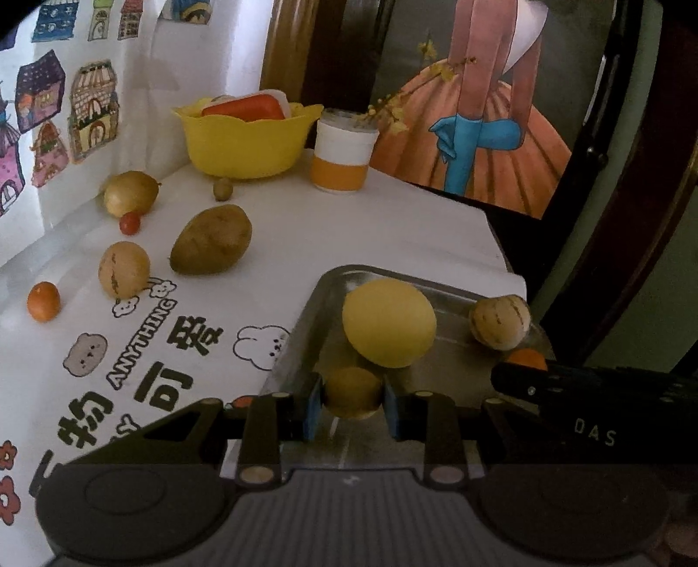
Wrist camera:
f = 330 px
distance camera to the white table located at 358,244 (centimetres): 33
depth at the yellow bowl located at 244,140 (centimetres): 33
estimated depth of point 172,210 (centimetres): 32
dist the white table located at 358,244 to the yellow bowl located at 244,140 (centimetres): 19
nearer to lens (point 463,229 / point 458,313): point 458,313
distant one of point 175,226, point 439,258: point 439,258
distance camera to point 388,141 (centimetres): 72
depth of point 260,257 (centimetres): 29
